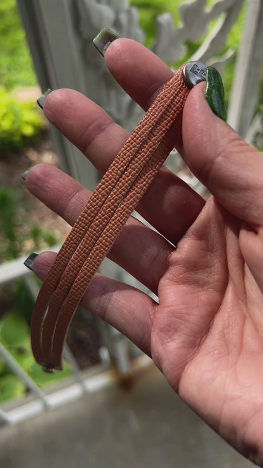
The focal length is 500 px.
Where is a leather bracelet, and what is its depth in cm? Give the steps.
Pixel: (107, 216)
Endpoints: (33, 353), (193, 62)
Size in the image = sqrt((193 - 33)^2 + (353 - 62)^2) = 332 px
Actual size: about 12.8 cm
Distance from the camera = focal length * actual size / size in the image = 500 * 12.8 / 332 = 19.3 cm
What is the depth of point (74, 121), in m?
0.20
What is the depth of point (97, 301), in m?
0.21
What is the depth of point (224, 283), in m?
0.20
